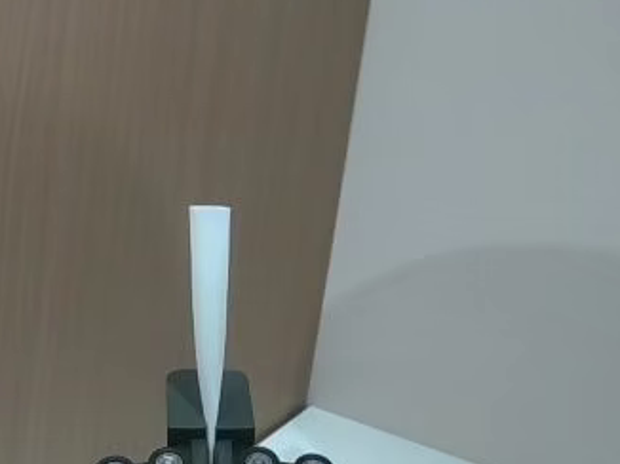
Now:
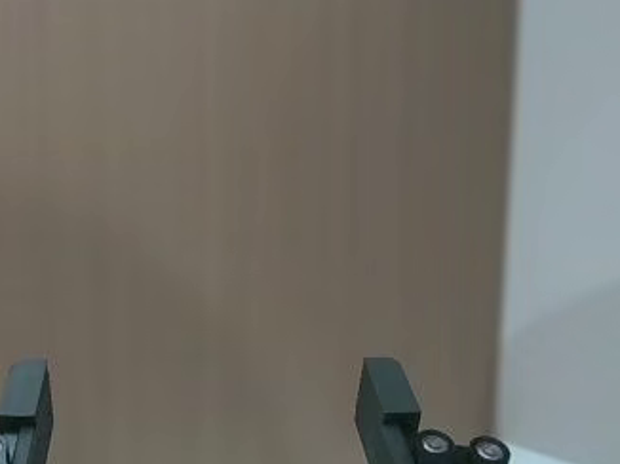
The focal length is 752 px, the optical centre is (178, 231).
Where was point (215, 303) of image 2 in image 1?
[51, 261]
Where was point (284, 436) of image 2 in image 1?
[110, 413]
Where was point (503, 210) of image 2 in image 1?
[334, 176]
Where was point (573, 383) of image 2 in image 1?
[381, 353]
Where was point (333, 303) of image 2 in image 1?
[174, 265]
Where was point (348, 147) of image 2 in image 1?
[207, 91]
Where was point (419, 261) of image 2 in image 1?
[258, 224]
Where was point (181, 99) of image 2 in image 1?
[33, 3]
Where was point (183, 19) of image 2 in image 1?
out of view
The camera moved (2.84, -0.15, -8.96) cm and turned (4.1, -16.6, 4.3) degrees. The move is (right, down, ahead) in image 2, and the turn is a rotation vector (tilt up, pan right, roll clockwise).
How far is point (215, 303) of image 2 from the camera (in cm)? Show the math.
Match in image 1: (51, 261)
Lens distortion: small
Corrected for the turn = (51, 261) rotated by (-4.1, 16.6, -4.3) degrees = (275, 316)
Shift in x = 275 - 215 = 60 px
Pixels from centre = 275 - 178 = 97 px
Depth = (focal length · move right - pixels from centre · move ahead) / shift = (752 · 2.84 - 97 · (-8.96)) / 60 = (2135.68 - (-869.12)) / 60 = 3004.8 / 60 = 50.1 cm
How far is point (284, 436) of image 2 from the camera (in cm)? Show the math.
Match in image 1: (110, 413)
Lens distortion: small
Corrected for the turn = (110, 413) rotated by (-4.1, 16.6, -4.3) degrees = (348, 472)
Shift in x = 348 - 284 = 64 px
Pixels from centre = 348 - 178 = 170 px
Depth = (focal length · move right - pixels from centre · move ahead) / shift = (752 · 2.84 - 170 · (-8.96)) / 64 = (2135.68 - (-1523.2)) / 64 = 3658.88 / 64 = 57.2 cm
